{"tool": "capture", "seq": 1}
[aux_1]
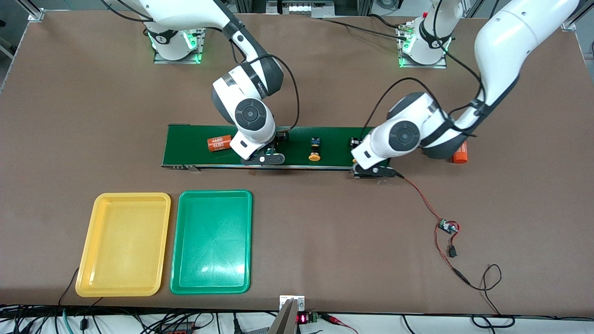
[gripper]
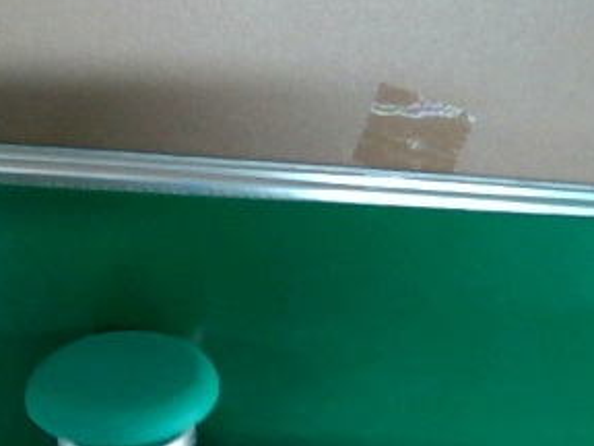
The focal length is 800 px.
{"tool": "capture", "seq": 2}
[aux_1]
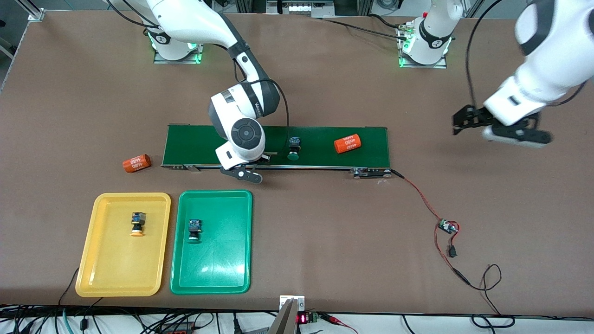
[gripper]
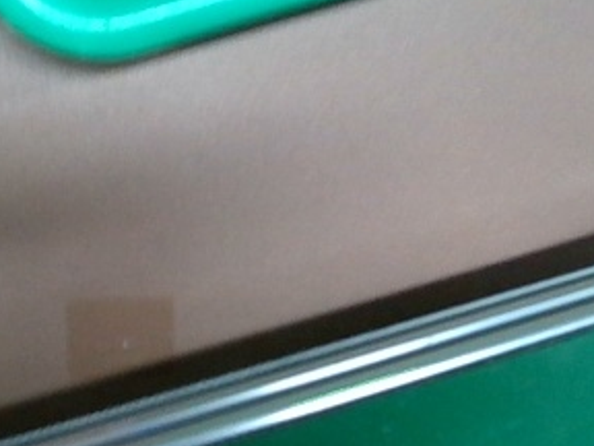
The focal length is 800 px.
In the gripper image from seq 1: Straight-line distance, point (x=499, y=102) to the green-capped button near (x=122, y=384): 13.8 centimetres.
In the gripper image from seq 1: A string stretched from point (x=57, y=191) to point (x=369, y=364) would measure 7.7 centimetres.
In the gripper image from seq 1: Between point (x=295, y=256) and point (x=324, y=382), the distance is 3.0 centimetres.
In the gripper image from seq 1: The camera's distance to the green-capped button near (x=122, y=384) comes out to 16.0 centimetres.
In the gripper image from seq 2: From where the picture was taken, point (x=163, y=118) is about 20.9 centimetres away.
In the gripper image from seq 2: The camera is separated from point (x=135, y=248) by 21.3 centimetres.
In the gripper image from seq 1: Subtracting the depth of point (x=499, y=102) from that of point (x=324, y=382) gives -5.9 centimetres.
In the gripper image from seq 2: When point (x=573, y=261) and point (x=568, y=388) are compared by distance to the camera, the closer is point (x=568, y=388).
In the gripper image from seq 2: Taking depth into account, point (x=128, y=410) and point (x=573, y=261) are 14.7 centimetres apart.
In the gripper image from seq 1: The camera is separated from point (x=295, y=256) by 17.0 centimetres.
